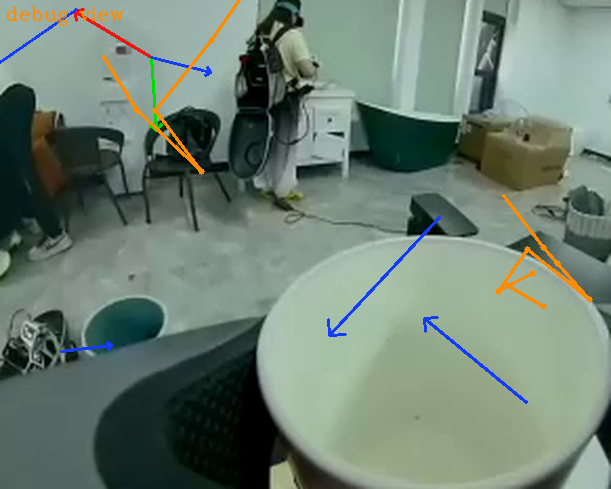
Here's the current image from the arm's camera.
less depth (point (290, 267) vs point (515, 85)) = Point (290, 267)
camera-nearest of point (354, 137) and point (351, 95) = Point (351, 95)
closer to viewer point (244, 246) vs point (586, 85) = Point (244, 246)
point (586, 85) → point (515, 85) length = 1.3 m
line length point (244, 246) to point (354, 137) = 1.6 m
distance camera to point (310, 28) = 2.4 m
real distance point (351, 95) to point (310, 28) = 0.8 m
